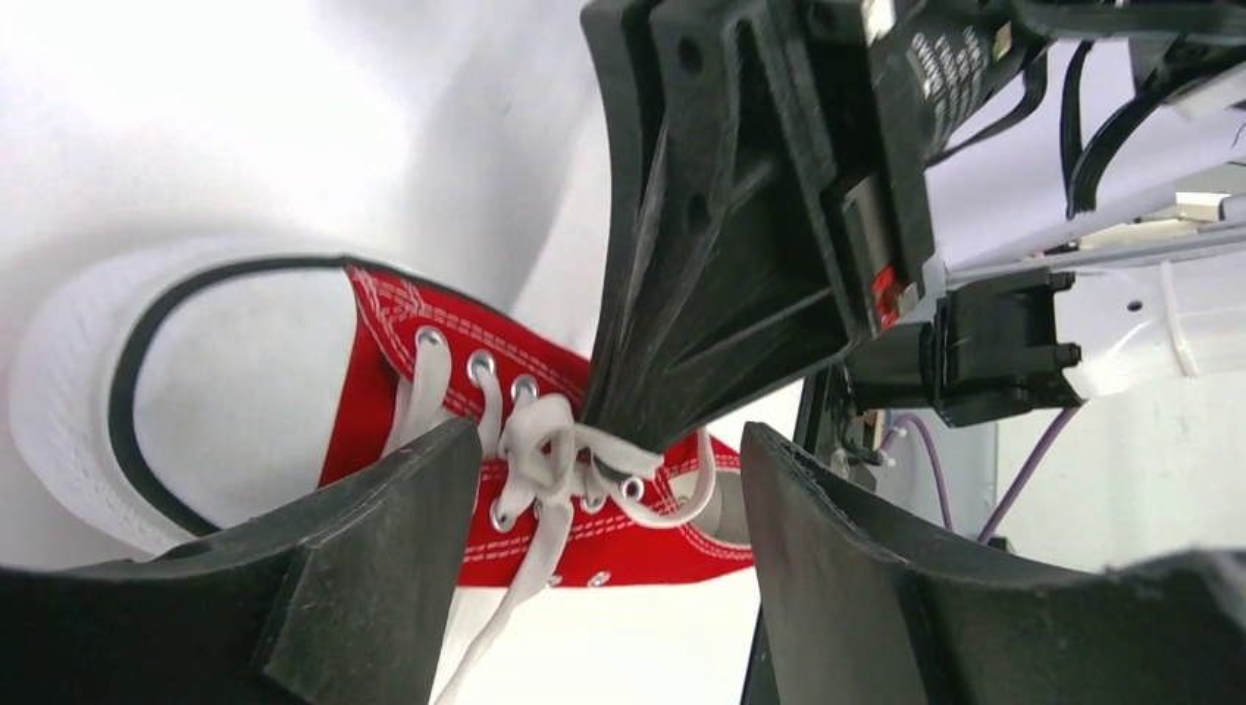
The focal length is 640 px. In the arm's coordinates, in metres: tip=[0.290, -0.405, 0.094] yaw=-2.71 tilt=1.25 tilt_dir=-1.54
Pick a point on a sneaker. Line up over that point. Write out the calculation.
Sneaker: at (235, 366)
Spot straight below the gripper: (503, 436)
Error right in the picture ≈ -0.067 m
Error up in the picture ≈ 0.011 m
Picture right, in the arm's axes = (cos(yaw), sin(yaw)) = (cos(-2.71), sin(-2.71)) = (-0.908, -0.418)
Picture up, in the arm's axes = (-sin(yaw), cos(yaw)) = (0.418, -0.908)
Move = error right × picture right + error up × picture up = -0.067 × (-0.908, -0.418) + 0.011 × (0.418, -0.908) = (0.065, 0.018) m
Target = tip + move = (0.290, -0.405) + (0.065, 0.018) = (0.355, -0.387) m
Distance to move = √(0.065² + 0.018²) = 0.067 m
Lined up before the move (within 0.02 m)? 0.067 ≥ 0.02, so no
